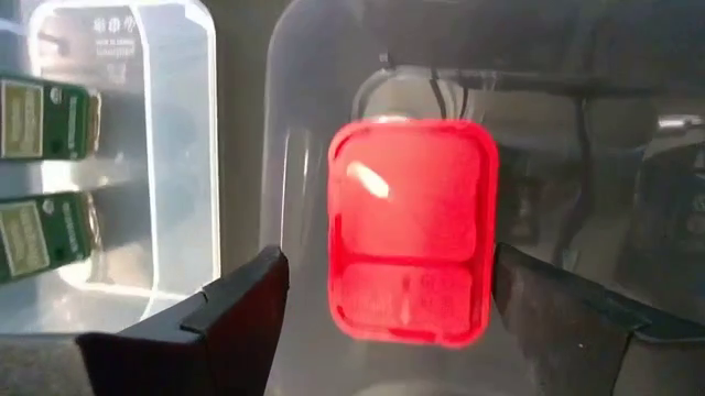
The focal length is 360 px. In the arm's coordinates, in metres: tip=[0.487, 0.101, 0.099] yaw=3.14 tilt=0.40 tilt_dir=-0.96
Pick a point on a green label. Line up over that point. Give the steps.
Green label: at (20, 223)
Where the gripper would land: (388, 264)
Error right in the image ≈ -0.192 m
Error up in the image ≈ 0.007 m
Image right, in the arm's axes = (cos(yaw), sin(yaw)) = (cos(3.14), sin(3.14)) = (-1.000, 0.002)
Image up, in the arm's axes = (-sin(yaw), cos(yaw)) = (-0.002, -1.000)
Move = error right × image right + error up × image up = -0.192 × (-1.000, 0.002) + 0.007 × (-0.002, -1.000) = (0.192, -0.007) m
Goal = tip + move = (0.487, 0.101) + (0.192, -0.007) = (0.679, 0.094) m
Length of the move = √(0.192² + (-0.007)²) = 0.192 m
Lined up before the move (within 0.02 m)? 0.192 ≥ 0.02, so no
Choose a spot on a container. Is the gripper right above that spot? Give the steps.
Container: at (130, 48)
Where the gripper would land: (388, 264)
Error right in the image ≈ -0.145 m
Error up in the image ≈ 0.100 m
Image right, in the arm's axes = (cos(yaw), sin(yaw)) = (cos(3.14), sin(3.14)) = (-1.000, 0.002)
Image up, in the arm's axes = (-sin(yaw), cos(yaw)) = (-0.002, -1.000)
Move = error right × image right + error up × image up = -0.145 × (-1.000, 0.002) + 0.100 × (-0.002, -1.000) = (0.145, -0.100) m
Goal = tip + move = (0.487, 0.101) + (0.145, -0.100) = (0.632, 0.001) m
Length of the move = √(0.145² + (-0.100)²) = 0.176 m
Lined up (within 0.02 m)? 0.176 ≥ 0.02, so no
